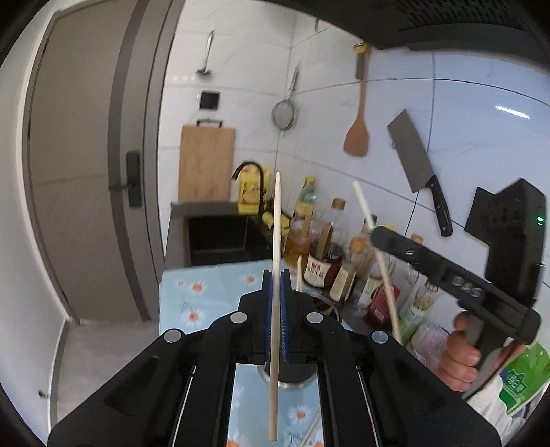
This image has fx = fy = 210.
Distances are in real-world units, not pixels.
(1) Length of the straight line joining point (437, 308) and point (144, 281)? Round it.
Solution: Around 53 inches.
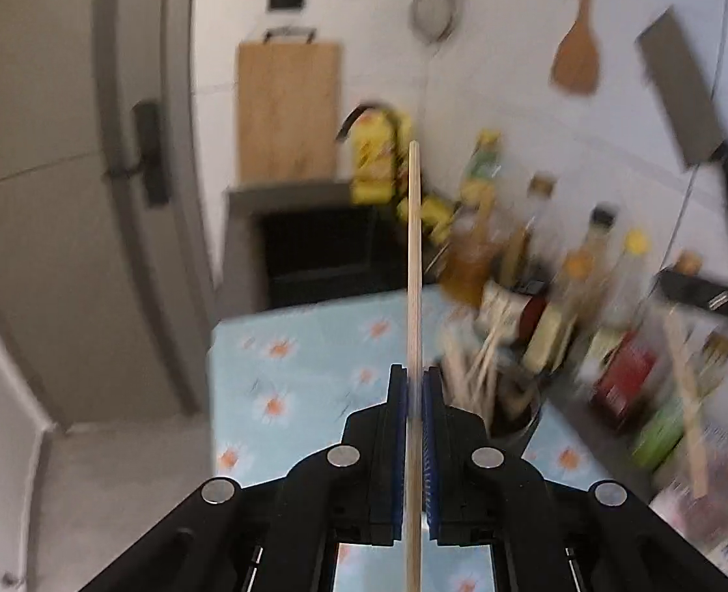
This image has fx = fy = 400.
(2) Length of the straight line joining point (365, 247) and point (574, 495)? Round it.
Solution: Around 40 inches.
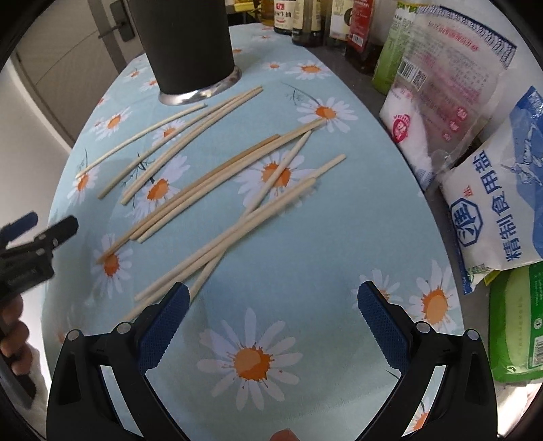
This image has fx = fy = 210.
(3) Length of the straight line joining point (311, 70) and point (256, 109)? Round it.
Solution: Around 5 inches.
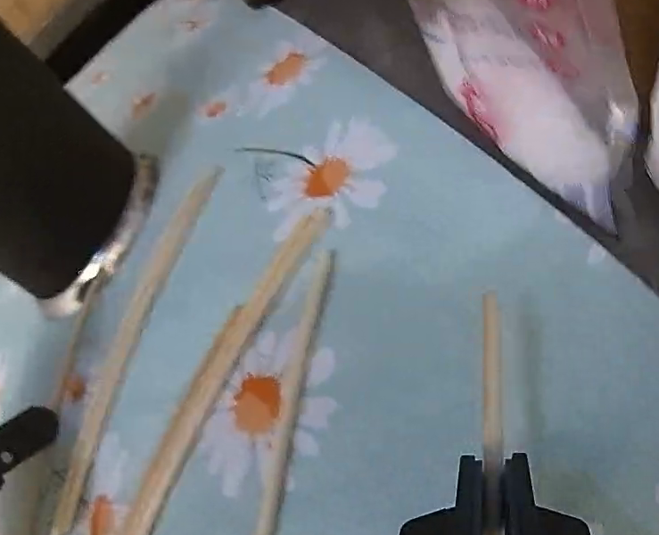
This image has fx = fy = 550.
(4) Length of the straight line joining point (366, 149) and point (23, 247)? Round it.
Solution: Around 8 inches.
